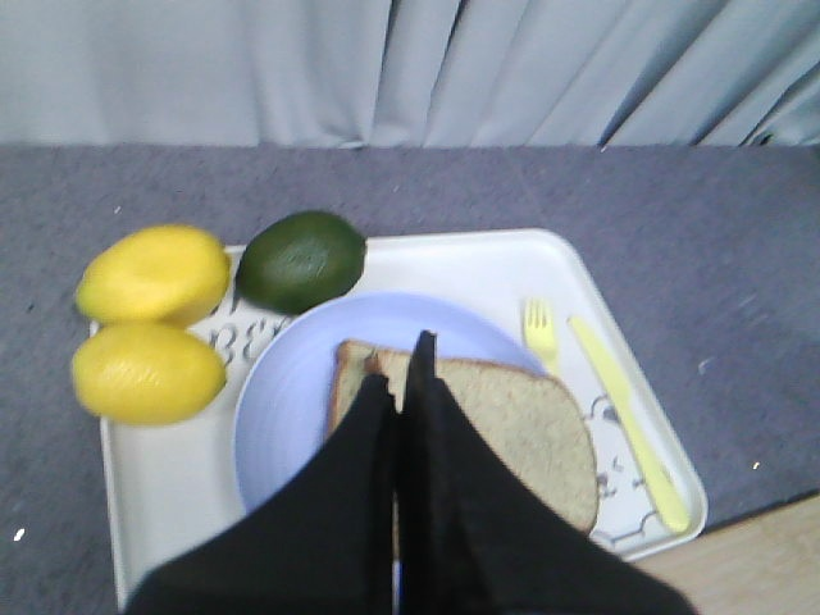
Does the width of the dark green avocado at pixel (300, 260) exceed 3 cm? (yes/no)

Yes

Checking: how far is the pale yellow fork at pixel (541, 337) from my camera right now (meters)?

It's about 0.487 m away.

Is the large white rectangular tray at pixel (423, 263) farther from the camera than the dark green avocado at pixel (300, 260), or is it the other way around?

The farther one is the large white rectangular tray.

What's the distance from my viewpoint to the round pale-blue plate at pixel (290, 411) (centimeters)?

39.6 cm.

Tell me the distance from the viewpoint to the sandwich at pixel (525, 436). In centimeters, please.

37.2 cm.

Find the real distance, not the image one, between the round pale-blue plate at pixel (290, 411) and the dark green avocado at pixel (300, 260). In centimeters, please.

About 9.6 cm, straight-line.

